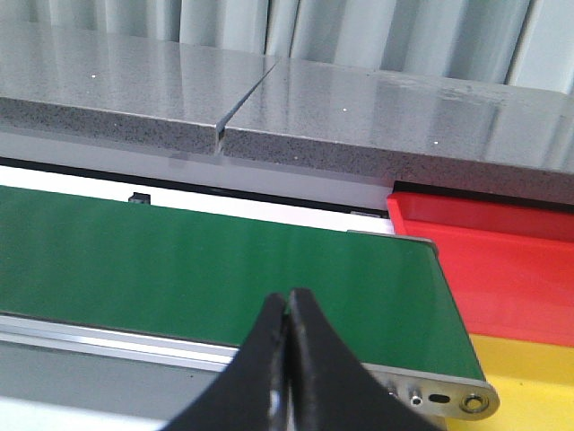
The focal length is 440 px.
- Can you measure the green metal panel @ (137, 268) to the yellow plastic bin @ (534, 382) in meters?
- 0.309 m
